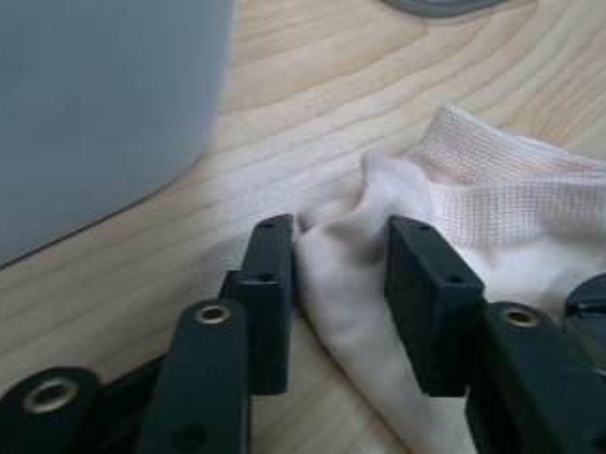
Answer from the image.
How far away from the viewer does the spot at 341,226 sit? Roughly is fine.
Approximately 9 centimetres.

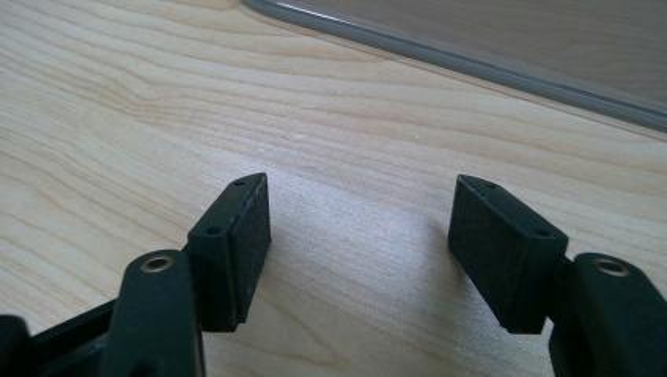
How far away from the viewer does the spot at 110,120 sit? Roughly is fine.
Approximately 13 centimetres.

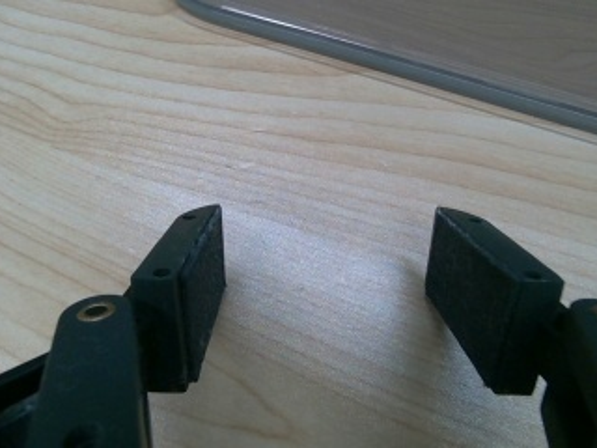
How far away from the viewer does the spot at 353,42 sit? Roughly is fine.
Approximately 15 centimetres.

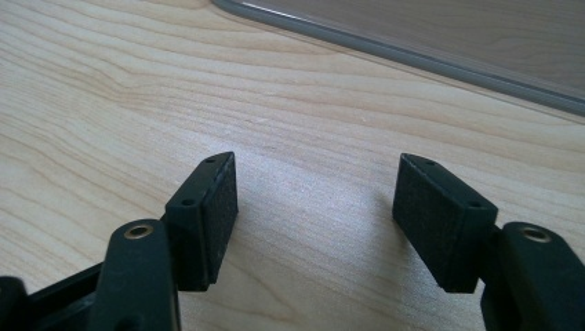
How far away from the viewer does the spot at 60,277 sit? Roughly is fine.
Approximately 10 centimetres.

